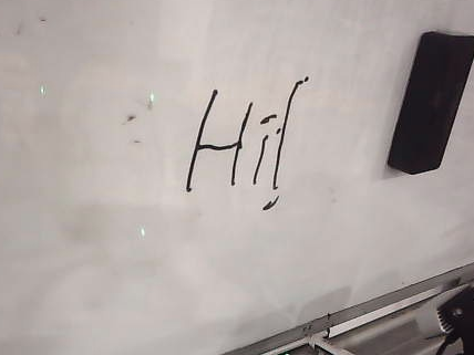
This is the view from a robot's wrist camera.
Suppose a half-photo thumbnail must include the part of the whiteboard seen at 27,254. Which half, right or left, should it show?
left
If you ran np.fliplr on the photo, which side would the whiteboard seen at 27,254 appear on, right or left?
right
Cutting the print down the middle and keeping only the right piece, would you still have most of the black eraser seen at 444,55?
yes
